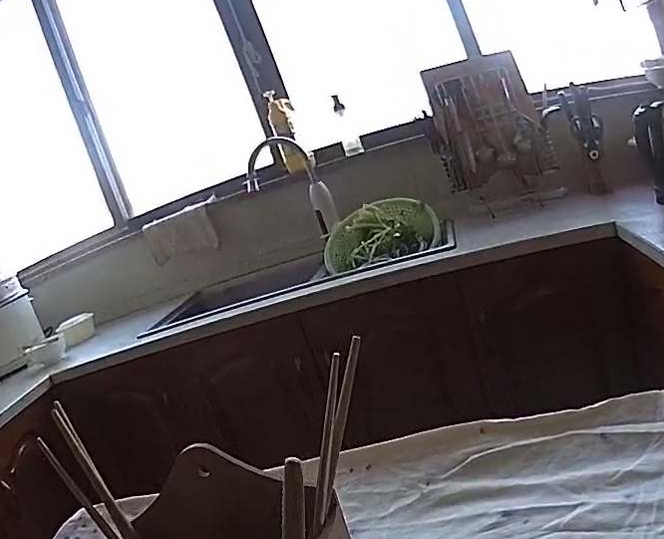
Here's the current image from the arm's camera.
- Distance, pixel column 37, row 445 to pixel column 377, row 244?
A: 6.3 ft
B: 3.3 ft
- B
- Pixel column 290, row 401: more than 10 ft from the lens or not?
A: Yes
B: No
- B
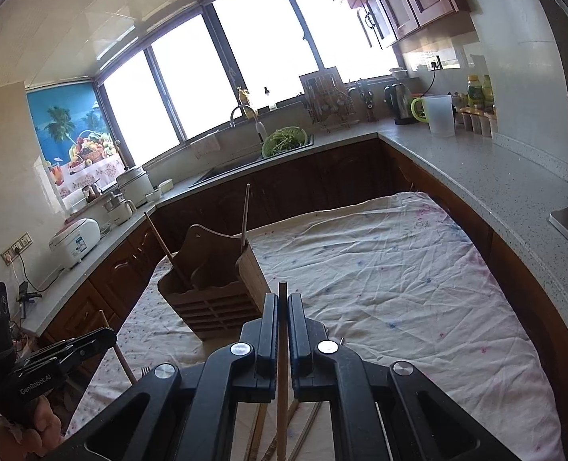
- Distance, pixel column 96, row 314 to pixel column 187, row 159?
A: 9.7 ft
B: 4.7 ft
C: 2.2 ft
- B
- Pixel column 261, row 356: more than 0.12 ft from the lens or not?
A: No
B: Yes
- B
